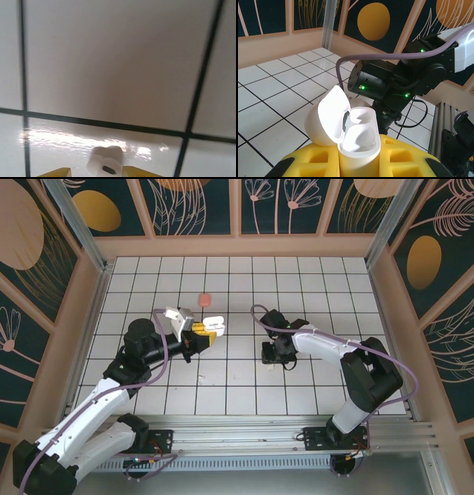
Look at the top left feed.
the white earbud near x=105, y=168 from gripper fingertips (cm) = 2
